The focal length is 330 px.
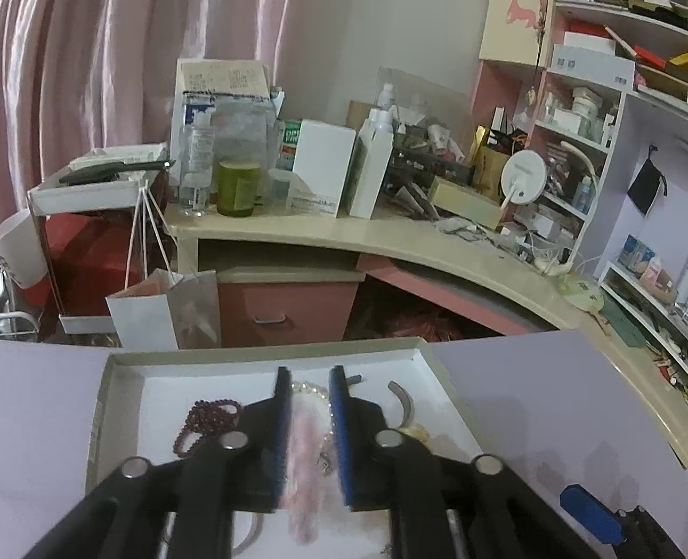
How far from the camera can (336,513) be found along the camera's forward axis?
0.179 metres

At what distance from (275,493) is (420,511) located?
1.35 inches

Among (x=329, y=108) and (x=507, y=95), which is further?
(x=507, y=95)

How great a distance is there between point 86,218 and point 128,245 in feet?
0.460

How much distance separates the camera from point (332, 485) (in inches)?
7.75

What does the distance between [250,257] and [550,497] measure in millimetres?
614

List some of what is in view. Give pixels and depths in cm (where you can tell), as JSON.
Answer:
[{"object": "white paper bag", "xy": [166, 312], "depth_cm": 44.9}, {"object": "pink bead necklace", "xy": [304, 469]}]

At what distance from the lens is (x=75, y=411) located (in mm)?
177

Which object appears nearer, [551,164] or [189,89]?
[189,89]

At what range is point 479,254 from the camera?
2.352 feet

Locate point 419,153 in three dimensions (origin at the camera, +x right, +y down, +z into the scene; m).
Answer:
(0.224, -0.366, 0.886)

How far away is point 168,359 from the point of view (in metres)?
0.234

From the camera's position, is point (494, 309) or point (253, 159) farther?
point (494, 309)

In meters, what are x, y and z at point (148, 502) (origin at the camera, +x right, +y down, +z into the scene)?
(-0.043, 0.050, 0.051)

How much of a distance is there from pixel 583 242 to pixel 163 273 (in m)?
0.979

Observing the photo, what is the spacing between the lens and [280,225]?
0.583 meters

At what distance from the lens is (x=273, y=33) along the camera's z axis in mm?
633

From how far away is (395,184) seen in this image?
0.856 m
